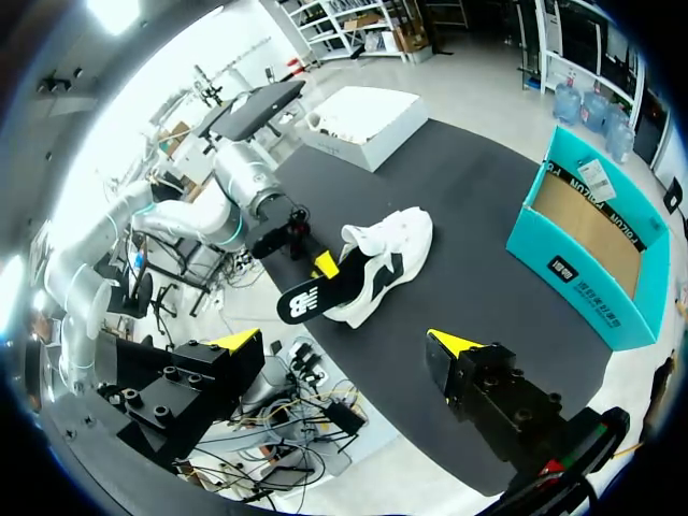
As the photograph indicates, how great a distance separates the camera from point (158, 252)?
6.253 feet

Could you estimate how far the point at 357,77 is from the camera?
270.4cm

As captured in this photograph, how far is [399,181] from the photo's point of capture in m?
0.56

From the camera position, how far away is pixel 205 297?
1.90m

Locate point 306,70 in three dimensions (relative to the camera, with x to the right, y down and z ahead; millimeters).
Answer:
(-882, -4173, 3893)

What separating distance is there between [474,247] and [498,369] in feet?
1.36

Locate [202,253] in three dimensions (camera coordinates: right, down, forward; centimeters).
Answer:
(-123.8, -0.2, 169.5)

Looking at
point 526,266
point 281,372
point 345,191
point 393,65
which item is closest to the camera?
point 526,266

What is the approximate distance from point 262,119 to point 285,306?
1.52 m

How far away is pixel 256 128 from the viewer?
135.2 centimetres

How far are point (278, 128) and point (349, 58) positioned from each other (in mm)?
2329

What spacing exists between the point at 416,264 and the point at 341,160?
436mm

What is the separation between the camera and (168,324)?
6.895ft

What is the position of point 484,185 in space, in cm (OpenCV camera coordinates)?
(33.6, -16.5, 46.1)

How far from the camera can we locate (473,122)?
151.2cm

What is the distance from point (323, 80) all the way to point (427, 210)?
13.340 ft

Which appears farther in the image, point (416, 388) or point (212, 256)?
point (212, 256)

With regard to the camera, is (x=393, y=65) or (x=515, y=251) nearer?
(x=515, y=251)

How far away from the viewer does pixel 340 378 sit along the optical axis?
1.04 m

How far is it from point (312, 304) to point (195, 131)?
3455 mm

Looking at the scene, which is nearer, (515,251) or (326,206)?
(515,251)

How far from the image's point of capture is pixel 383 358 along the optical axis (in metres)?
0.41

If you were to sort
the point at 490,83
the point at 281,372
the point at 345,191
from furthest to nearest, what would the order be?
the point at 490,83
the point at 281,372
the point at 345,191
